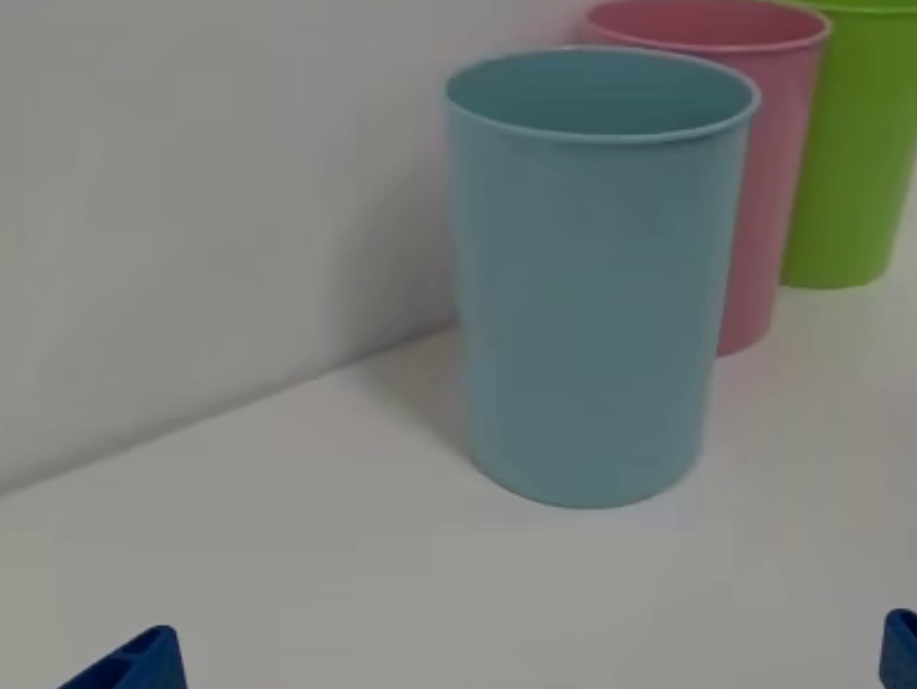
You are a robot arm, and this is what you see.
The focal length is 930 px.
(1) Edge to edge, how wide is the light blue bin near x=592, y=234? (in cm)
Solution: 14.3 centimeters.
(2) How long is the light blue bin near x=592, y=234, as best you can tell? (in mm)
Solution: 266 millimeters.
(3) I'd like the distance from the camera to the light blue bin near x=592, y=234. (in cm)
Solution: 44.2 centimeters.
